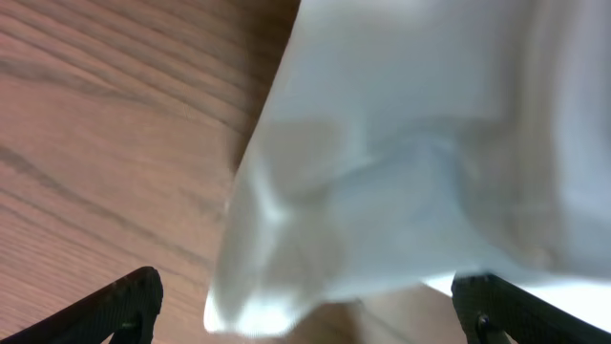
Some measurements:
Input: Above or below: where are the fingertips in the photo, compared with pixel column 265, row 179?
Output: Below.
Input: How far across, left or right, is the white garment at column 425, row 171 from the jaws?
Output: 1.7 inches to the right.
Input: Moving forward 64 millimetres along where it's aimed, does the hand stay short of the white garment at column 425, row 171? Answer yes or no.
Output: No.
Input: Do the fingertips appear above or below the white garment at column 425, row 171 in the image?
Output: Below.
